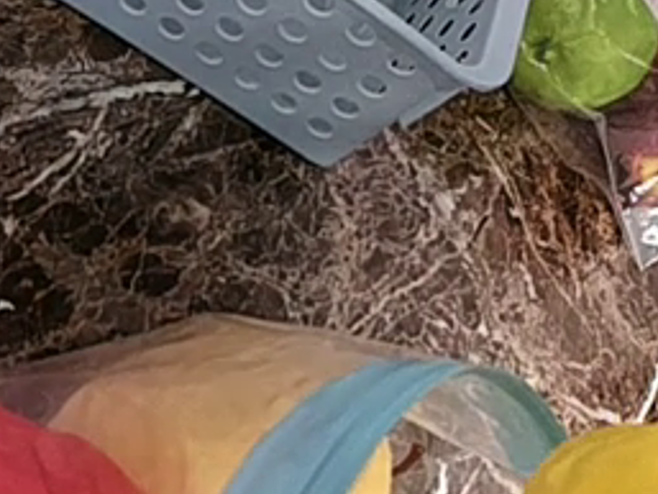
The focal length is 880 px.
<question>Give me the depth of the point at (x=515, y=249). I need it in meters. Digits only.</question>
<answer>0.364</answer>
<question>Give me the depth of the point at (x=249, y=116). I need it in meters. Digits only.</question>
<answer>0.301</answer>
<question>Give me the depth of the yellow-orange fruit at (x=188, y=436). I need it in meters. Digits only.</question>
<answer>0.170</answer>
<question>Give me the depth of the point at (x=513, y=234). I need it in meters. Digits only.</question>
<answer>0.366</answer>
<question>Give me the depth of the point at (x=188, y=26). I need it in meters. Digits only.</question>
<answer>0.272</answer>
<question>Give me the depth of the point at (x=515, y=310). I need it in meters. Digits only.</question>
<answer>0.351</answer>
